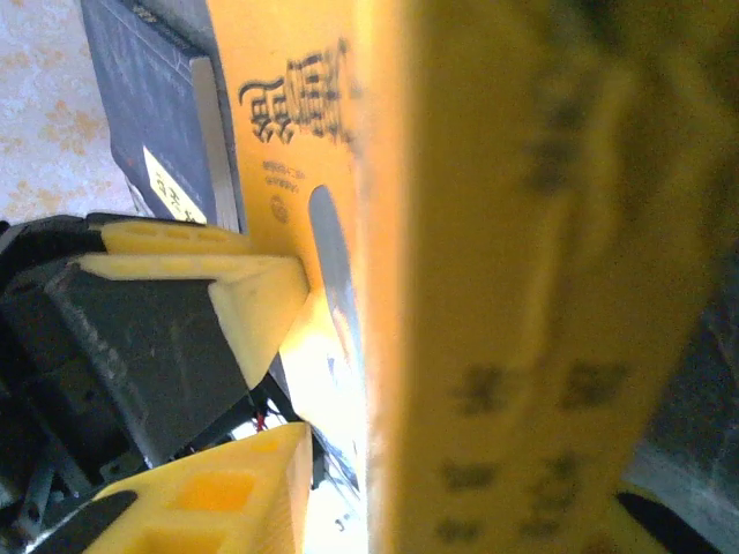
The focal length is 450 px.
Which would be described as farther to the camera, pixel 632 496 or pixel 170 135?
pixel 170 135

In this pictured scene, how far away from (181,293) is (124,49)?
204mm

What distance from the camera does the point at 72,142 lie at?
0.458 m

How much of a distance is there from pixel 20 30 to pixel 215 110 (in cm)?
32.6

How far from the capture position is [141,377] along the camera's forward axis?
11.5 centimetres

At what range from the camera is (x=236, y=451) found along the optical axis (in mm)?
76

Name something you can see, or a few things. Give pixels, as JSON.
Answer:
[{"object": "book", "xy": [498, 231]}]

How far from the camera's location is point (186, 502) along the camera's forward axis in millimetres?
67

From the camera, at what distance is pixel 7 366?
0.109 m

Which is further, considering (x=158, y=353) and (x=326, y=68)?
(x=158, y=353)

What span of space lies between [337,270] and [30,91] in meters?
0.448

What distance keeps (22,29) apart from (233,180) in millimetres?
324

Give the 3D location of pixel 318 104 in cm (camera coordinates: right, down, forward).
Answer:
(-1.2, -3.7, 9.8)

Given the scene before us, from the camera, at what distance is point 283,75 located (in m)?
0.103

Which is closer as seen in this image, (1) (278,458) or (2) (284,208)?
(1) (278,458)

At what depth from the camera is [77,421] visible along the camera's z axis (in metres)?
0.122

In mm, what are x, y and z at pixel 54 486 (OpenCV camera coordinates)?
(-89, 59, 125)

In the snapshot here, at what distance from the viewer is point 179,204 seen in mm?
274
